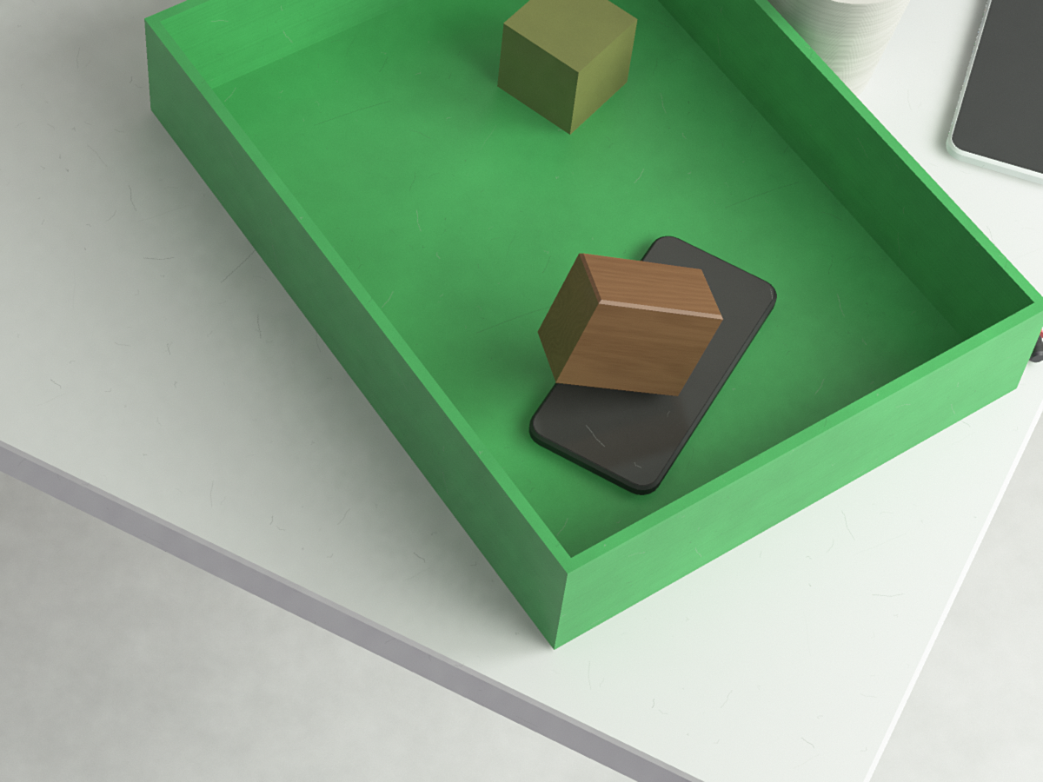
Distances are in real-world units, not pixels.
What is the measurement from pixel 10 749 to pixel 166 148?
69.4 cm

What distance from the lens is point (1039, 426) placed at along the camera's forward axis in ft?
7.123

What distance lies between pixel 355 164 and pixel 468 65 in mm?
98

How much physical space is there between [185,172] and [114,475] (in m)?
0.199

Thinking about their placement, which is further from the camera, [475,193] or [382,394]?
[475,193]

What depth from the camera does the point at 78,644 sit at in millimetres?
1986

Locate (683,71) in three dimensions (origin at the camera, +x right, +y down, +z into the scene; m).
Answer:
(0.093, -0.183, 1.459)

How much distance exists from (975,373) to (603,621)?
233 mm

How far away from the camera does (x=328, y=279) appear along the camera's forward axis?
1287mm

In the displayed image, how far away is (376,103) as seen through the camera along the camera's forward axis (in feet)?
4.686

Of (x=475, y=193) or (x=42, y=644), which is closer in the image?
(x=475, y=193)

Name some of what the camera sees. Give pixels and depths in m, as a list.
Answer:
- cube (566,57): 1.388 m

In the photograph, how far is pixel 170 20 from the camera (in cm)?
136.0

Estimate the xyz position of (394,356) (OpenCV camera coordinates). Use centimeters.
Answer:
(-6.3, -1.7, 125.5)

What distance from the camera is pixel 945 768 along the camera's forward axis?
198.2 cm

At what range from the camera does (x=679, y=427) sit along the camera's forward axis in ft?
4.301

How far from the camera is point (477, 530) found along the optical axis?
126.3 centimetres

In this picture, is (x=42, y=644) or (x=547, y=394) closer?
(x=547, y=394)
